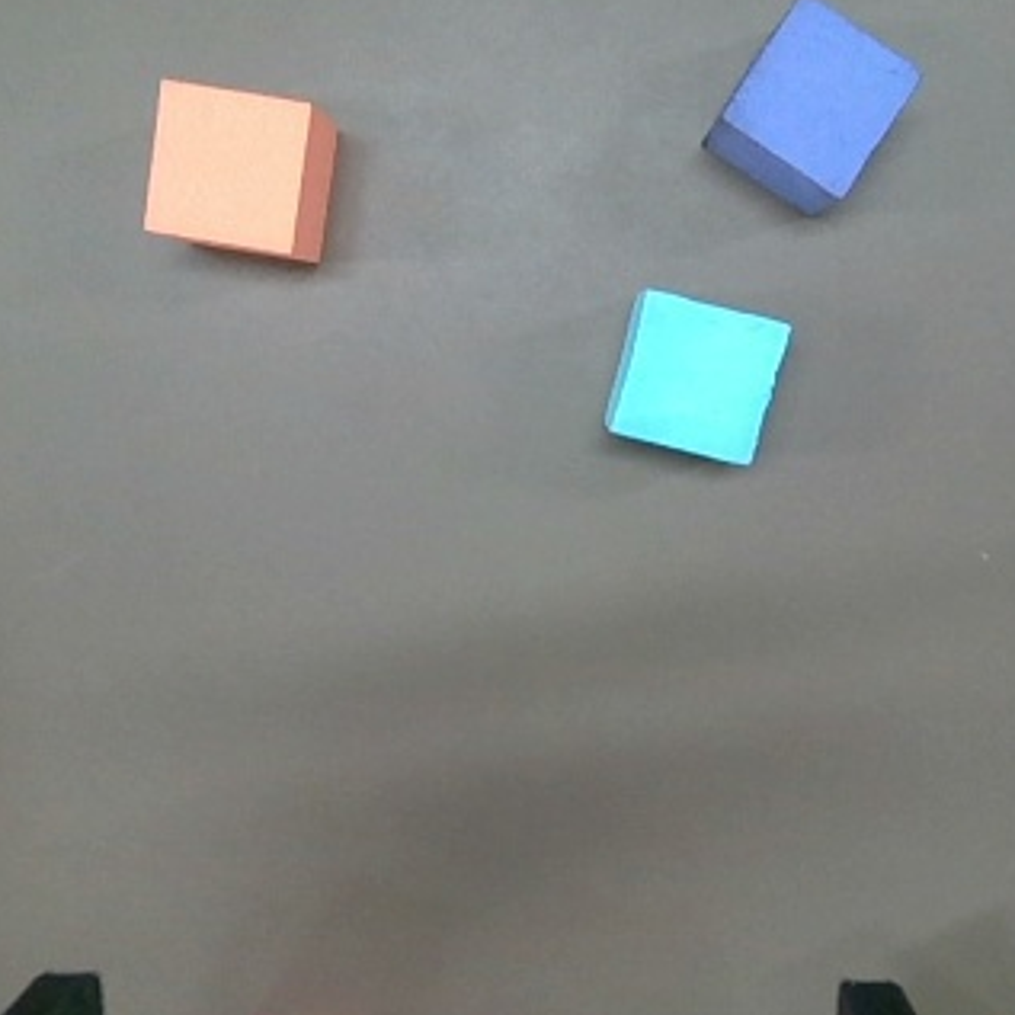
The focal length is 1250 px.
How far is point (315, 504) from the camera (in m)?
0.566
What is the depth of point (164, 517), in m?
0.566
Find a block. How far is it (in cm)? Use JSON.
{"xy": [824, 91], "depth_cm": 48.2}
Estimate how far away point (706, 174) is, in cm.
54.7
